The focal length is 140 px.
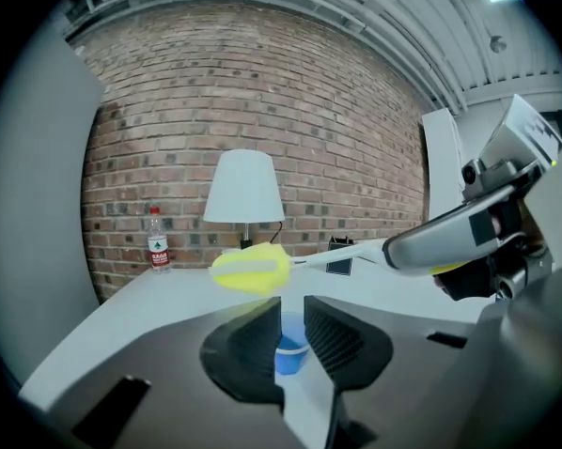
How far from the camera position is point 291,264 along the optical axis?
127mm

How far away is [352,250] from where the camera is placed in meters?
0.10

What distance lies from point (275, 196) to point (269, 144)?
29.2cm

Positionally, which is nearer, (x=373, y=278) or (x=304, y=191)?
(x=373, y=278)

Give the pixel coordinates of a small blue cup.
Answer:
[288,354]

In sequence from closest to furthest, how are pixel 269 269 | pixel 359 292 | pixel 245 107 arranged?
pixel 269 269
pixel 359 292
pixel 245 107

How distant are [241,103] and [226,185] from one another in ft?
1.41

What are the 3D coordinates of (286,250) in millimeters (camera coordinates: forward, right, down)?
(580, 21, 107)

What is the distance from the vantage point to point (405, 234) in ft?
0.27

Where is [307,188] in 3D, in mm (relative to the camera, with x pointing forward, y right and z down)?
(577, 111, -152)

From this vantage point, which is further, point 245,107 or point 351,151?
point 351,151

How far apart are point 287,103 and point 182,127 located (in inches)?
16.94

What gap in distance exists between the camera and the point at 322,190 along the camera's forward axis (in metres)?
0.60

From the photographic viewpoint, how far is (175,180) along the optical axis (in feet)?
1.42

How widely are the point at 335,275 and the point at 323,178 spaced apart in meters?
0.41

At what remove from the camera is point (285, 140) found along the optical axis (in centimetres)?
52.7

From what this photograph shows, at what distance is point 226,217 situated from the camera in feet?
0.92

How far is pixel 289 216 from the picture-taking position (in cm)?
56.8
